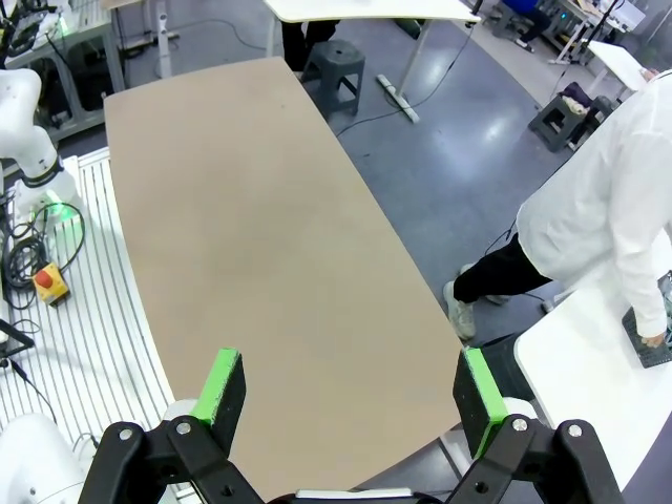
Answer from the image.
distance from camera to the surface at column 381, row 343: 30.8 inches
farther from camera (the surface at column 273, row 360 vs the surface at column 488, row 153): the surface at column 488, row 153
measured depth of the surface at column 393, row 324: 31.8 inches
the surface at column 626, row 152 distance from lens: 26.2 inches
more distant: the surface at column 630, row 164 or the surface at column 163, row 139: the surface at column 163, row 139
